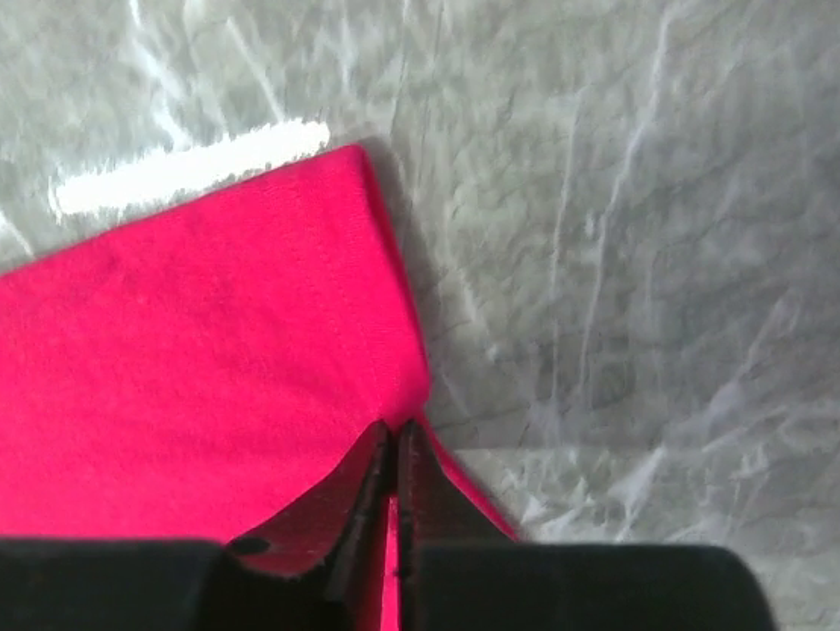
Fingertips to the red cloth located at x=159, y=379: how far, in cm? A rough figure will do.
6 centimetres

